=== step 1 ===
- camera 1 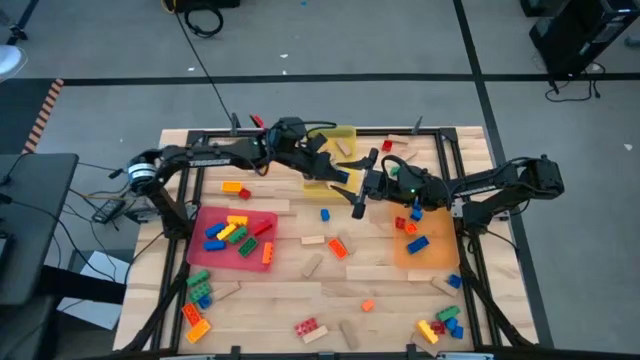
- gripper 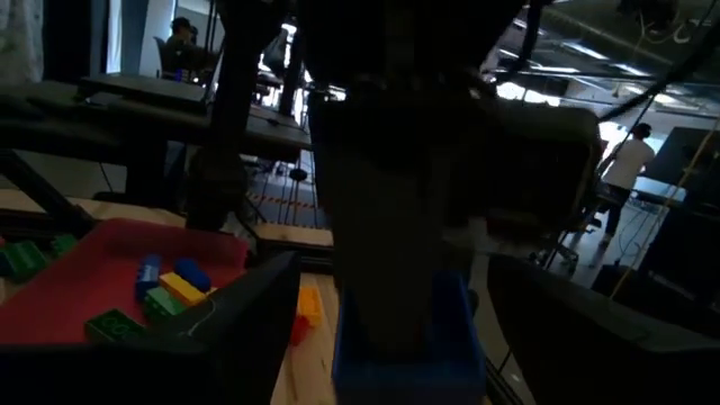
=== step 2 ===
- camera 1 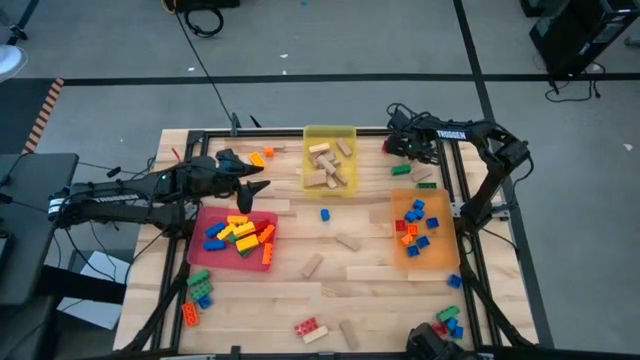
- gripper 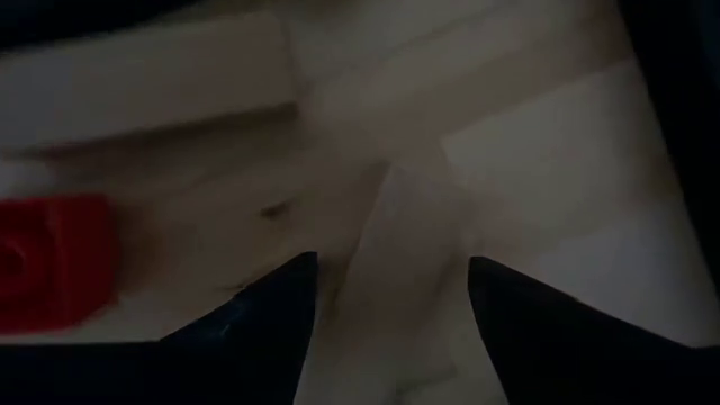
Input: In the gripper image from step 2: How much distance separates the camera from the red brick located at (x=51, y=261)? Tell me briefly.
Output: It's 8.6 centimeters away.
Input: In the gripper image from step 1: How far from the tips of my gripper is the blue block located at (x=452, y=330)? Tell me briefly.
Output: Around 2.5 centimeters to the blue block located at (x=452, y=330).
